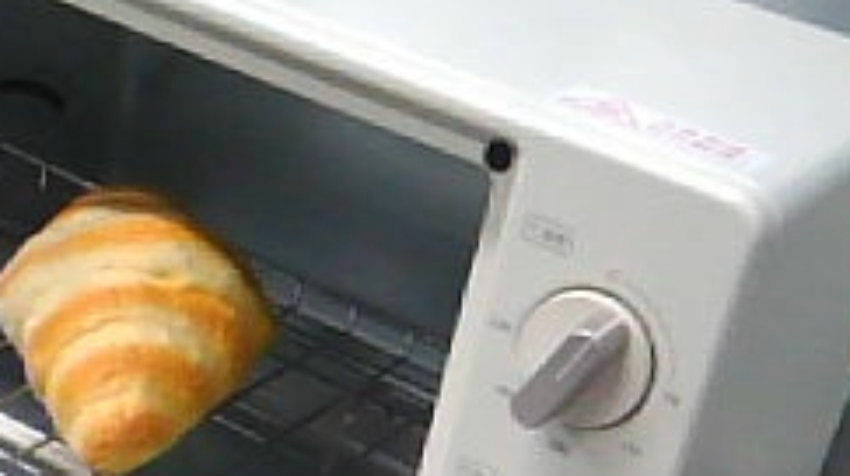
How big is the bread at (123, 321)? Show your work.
Physical size ≈ 7.3 cm
Edge pixels: (39, 394), (217, 241)
Size in the image = √((217 − 39)² + (394 − 241)²) = 235 px
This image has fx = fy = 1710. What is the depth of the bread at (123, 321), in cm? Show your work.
Distance from the camera = focal length × physical size / size in the image = 1710 × 7.3 / 235 = 53.1 cm
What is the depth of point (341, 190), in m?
0.703
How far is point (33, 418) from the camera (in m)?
0.573
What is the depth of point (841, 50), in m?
0.545
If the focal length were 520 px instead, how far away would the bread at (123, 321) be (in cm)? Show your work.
Distance from the camera = focal length × physical size / size in the image = 520 × 7.3 / 235 = 16.2 cm
